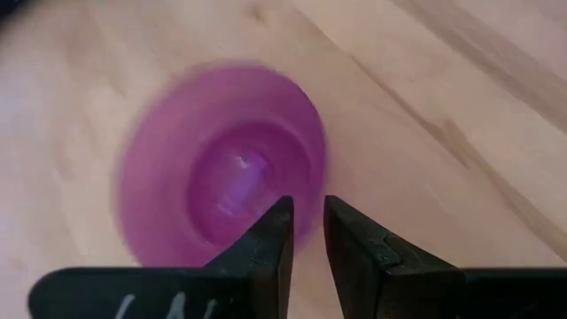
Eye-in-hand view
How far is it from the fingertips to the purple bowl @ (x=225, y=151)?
Roughly 10.1 centimeters.
